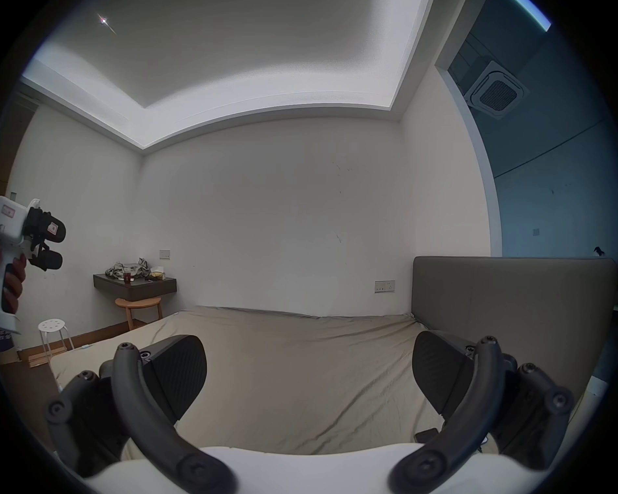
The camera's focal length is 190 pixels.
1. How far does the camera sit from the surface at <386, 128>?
The camera is separated from the surface at <386, 128> by 4.9 ft.
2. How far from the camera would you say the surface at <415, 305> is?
From the look of it, the surface at <415, 305> is 4.1 ft from the camera.
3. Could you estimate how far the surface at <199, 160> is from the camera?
The surface at <199, 160> lies at roughly 5.3 ft from the camera.
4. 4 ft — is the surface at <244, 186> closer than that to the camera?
No.
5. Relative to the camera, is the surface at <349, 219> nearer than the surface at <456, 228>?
No.
